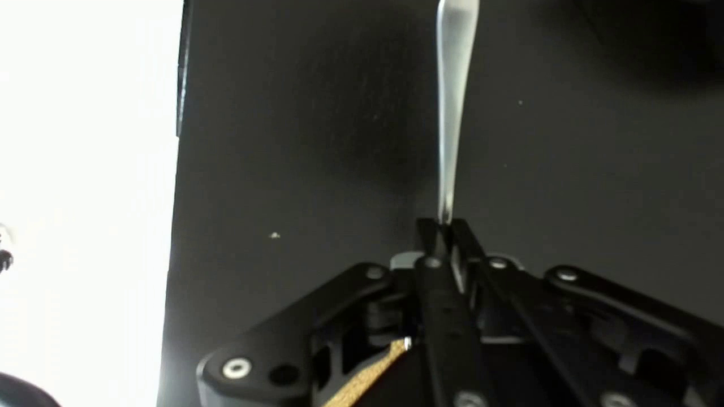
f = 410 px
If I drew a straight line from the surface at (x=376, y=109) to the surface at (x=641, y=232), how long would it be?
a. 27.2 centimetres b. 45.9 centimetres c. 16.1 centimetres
c
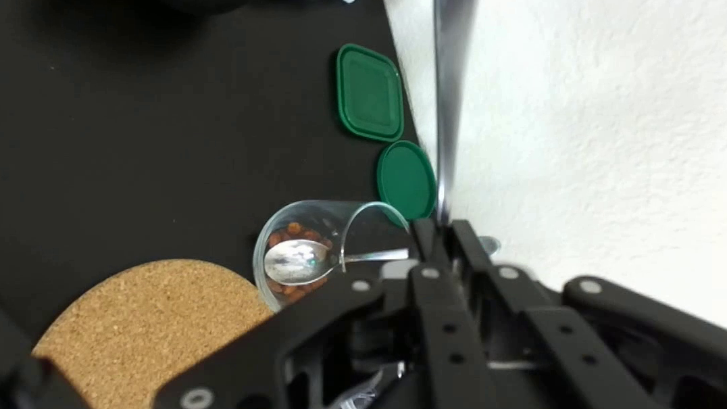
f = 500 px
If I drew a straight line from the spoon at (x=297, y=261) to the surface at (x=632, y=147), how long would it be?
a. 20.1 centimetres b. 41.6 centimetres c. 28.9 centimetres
c
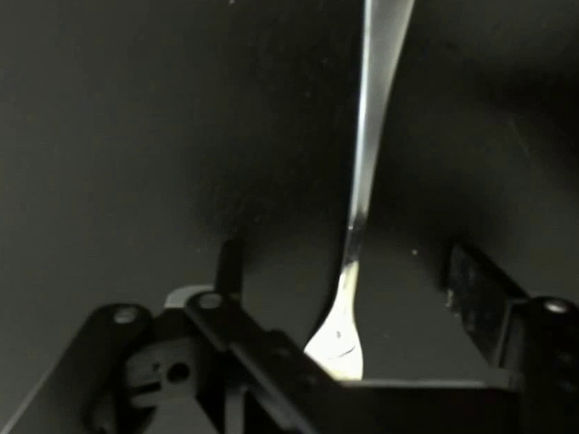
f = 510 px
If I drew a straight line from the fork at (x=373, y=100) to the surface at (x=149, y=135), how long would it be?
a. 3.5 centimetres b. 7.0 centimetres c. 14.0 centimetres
b
